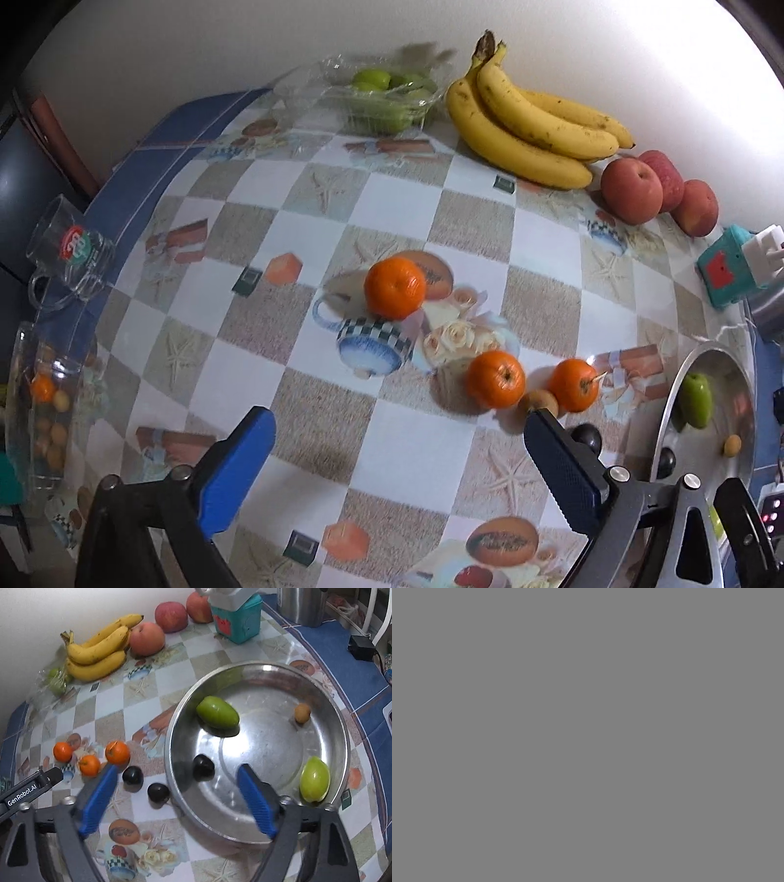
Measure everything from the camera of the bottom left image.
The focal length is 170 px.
### What's the camera depth reading for the small tan round fruit near (302, 712)?
17.9 cm

### How wide is the dark plum near (203, 767), for grasping purposes?
2.6 cm

### Tell me how far into the scene the dark plum near (203, 767) sits, measured from the camera.
18.9 cm

### how far apart the dark plum near (203, 767) and the small tan round fruit near (302, 712)
14.9 cm

